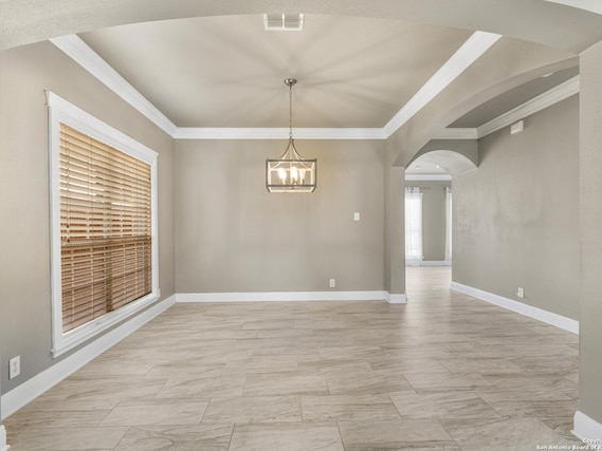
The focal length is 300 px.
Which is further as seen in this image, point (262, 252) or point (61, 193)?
point (262, 252)

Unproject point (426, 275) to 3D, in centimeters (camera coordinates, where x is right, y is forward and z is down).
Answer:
(335, 827, 133)

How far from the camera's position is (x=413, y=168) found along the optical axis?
901cm

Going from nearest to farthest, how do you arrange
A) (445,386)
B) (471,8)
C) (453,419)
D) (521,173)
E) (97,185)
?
(471,8) < (453,419) < (445,386) < (97,185) < (521,173)

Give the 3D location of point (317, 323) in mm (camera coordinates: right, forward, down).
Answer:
(210, 3913, 1264)

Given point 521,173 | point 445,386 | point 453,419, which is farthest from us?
point 521,173

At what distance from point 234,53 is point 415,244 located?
904cm

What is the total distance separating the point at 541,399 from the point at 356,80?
325cm

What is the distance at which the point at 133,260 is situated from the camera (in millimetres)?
3653

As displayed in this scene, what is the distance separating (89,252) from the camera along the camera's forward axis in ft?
9.08

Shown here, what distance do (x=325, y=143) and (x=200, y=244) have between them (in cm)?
269

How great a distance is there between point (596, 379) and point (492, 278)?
3.68 meters

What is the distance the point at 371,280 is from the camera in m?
5.19

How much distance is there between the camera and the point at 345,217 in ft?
17.0

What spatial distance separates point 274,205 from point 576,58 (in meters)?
3.86

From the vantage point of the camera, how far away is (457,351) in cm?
308

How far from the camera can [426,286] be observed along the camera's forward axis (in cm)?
659

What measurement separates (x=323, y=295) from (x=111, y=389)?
337 cm

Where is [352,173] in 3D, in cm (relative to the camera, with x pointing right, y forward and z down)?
(87, 518, -88)

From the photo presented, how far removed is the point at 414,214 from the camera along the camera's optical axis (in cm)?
1037

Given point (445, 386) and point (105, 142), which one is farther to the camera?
point (105, 142)

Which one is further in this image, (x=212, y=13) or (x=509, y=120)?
(x=509, y=120)

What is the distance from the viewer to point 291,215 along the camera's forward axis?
5115mm
